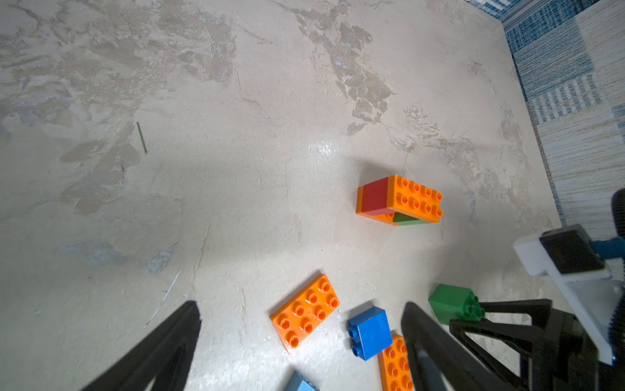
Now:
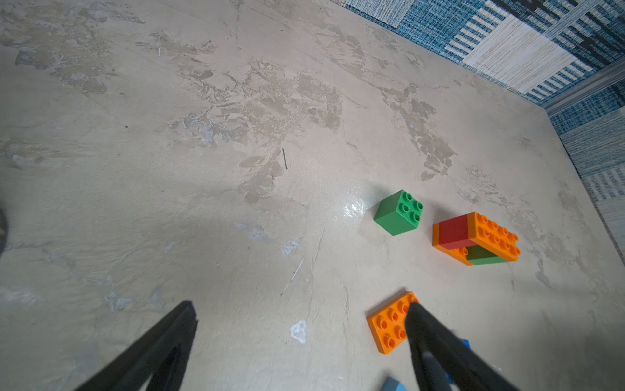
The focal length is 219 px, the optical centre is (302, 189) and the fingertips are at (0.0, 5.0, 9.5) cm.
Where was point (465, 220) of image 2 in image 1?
[386, 185]
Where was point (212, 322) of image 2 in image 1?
[37, 388]
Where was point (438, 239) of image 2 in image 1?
[361, 206]
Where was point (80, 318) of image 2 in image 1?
out of view
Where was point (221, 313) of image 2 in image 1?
[51, 374]
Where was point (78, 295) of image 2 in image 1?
out of view
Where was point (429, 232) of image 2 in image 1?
[353, 197]
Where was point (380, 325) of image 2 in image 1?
[281, 326]
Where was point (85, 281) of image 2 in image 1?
out of view
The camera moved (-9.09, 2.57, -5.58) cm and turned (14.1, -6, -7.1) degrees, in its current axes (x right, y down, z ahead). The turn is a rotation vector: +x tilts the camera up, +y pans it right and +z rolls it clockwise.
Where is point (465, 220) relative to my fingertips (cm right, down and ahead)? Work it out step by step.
Match in image 1: (386, 185)
Lens distortion: small
With the camera's turn undone = (386, 185) rotated by (-14.1, 6, 7.1) degrees = (413, 254)
Shift in x = 413 - 465 = -52 px
Pixels from centre = 413 - 302 = 111 px
Depth = (focal length * move right - pixels from centre * move ahead) / shift = (219 * (-9.09) - 111 * (-5.58)) / (-52) = (-1990.71 - (-619.38)) / (-52) = -1371.33 / (-52) = 26.4 cm
Right of the camera ~ 19.8 cm
Down from the camera ~ 3.5 cm
From the fingertips = (right, down, depth) - fingertips = (19.8, 3.5, 26.4) - (0.0, 5.0, 9.5) = (19.8, -1.5, 16.9) cm
Would the fingertips close on that exact spot? no
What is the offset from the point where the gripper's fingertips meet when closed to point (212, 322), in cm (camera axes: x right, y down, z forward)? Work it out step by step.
Match in image 1: (37, 388)
Lens distortion: small
With the camera's turn undone = (37, 388) rotated by (-14.1, 6, 7.1) degrees = (1, 432)
Shift in x = 1 - 212 = -211 px
Pixels from centre = 1 - 302 = -301 px
Depth = (focal length * move right - pixels from centre * move ahead) / shift = (219 * (-9.09) - (-301) * (-5.58)) / (-211) = (-1990.71 - 1679.58) / (-211) = -3670.29 / (-211) = 17.4 cm
Right of the camera ~ -7.2 cm
Down from the camera ~ 9.8 cm
From the fingertips = (right, down, depth) - fingertips = (-7.2, 9.8, 17.4) - (0.0, 5.0, 9.5) = (-7.2, 4.8, 7.9) cm
Would the fingertips close on that exact spot? no
